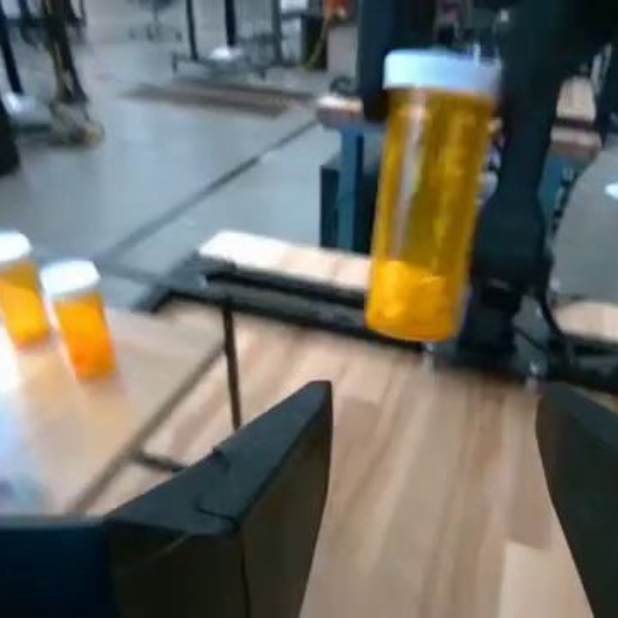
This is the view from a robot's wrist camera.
[request] As the wrist camera sees it, which direction, left or right, brings the gripper toward contact with the white cap at pixel (69, 277)?
[reply] left
[request] If the arm jogs its gripper a bit to the left in the camera image, does that move it away from or toward the yellow bottle at pixel (4, 249)?
[reply] toward
[request] From the middle of the image, which direction, right or left, should a sideways sweep go so that it meets the yellow bottle at pixel (4, 249) on its way to the border?
[reply] left
[request] If the white cap at pixel (69, 277) must leave the photo by the nearest side, which way does it travel, left or right?
[reply] left
